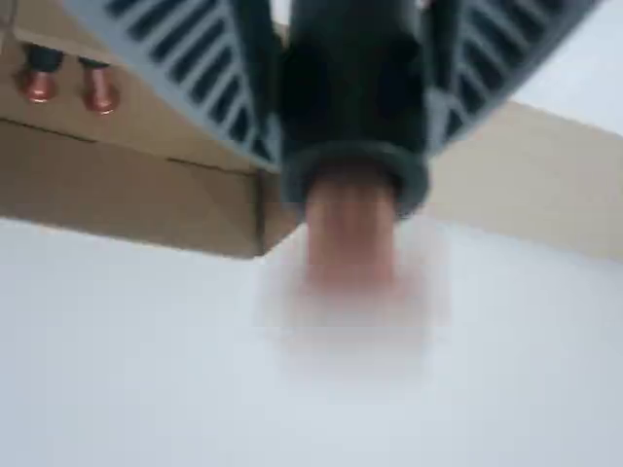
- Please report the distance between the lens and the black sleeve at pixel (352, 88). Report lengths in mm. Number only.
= 112
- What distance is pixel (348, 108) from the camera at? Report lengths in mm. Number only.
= 111
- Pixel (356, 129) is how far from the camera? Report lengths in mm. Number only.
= 109
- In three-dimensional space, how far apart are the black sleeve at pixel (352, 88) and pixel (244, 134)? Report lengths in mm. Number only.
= 33
